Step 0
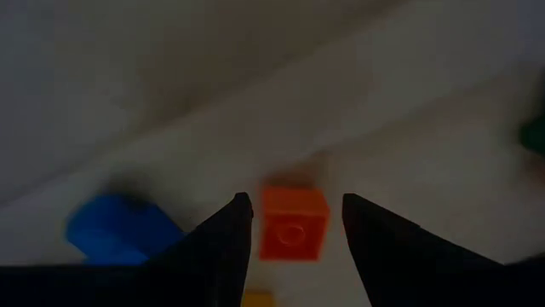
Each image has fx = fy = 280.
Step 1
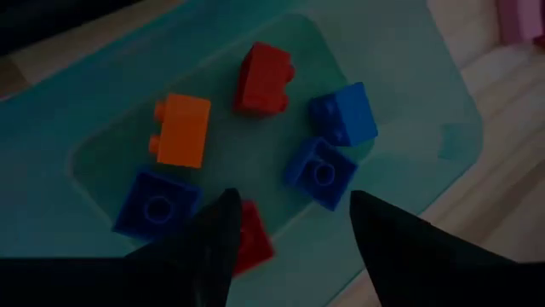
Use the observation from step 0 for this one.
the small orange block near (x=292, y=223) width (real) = 3 cm
